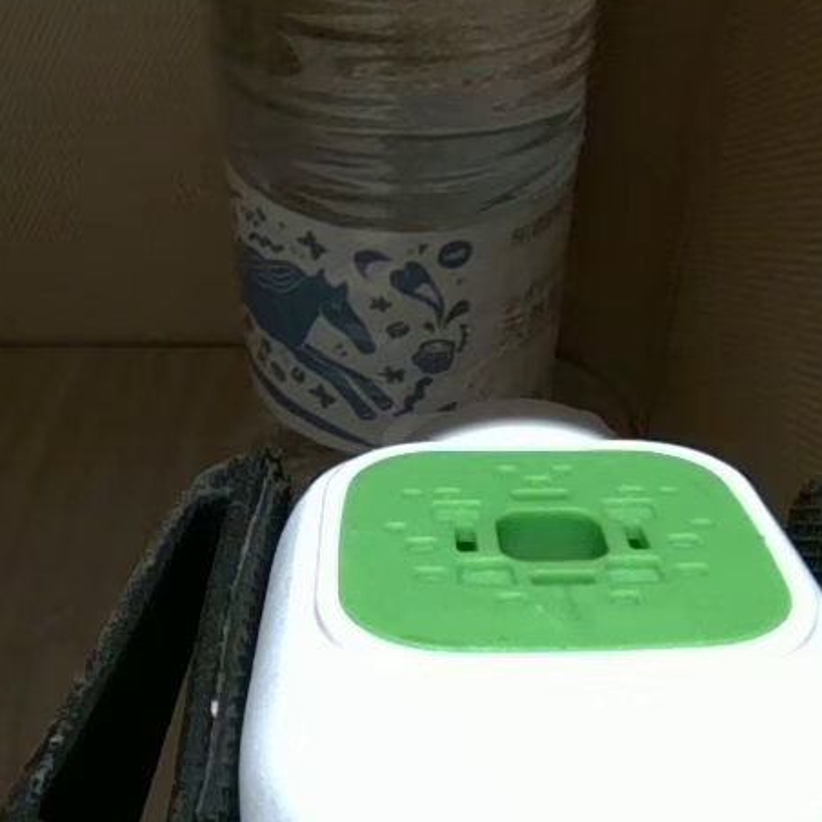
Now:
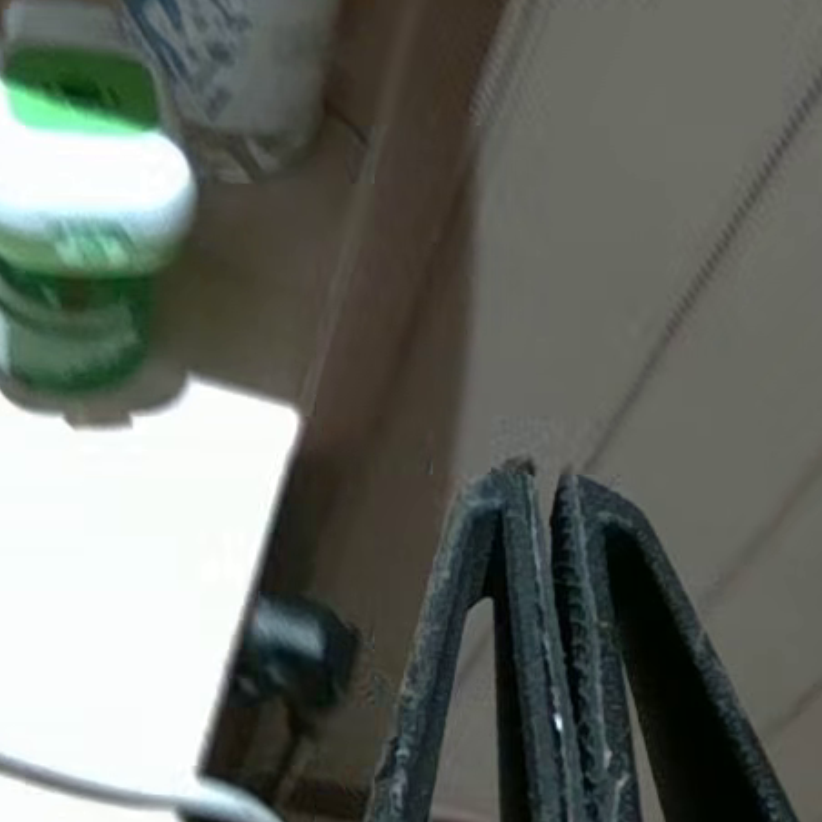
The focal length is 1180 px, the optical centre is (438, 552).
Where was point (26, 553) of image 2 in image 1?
out of view
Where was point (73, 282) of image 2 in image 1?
out of view
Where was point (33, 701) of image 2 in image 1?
out of view
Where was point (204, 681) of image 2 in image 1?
out of view
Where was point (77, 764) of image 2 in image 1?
out of view
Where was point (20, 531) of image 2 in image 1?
out of view
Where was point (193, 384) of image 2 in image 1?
out of view
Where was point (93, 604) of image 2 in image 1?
out of view
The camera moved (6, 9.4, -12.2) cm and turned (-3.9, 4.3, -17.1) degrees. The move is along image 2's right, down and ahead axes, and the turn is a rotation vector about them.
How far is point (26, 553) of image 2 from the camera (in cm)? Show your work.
In image 1: out of view, so can't triangulate
Depth by eye ≈ 29.9 cm
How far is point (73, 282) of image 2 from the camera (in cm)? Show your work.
In image 1: out of view, so can't triangulate
Depth by eye ≈ 29.2 cm
